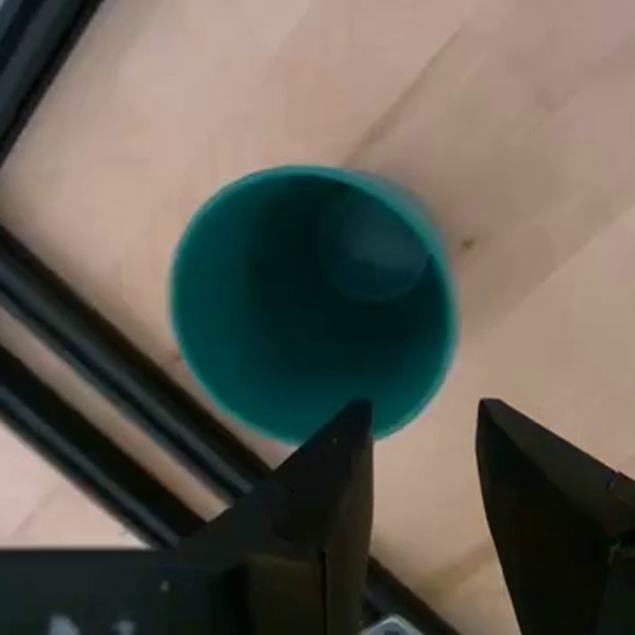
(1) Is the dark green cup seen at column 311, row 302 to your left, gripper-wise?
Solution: Yes
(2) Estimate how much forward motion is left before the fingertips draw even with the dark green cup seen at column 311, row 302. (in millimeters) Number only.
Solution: 120
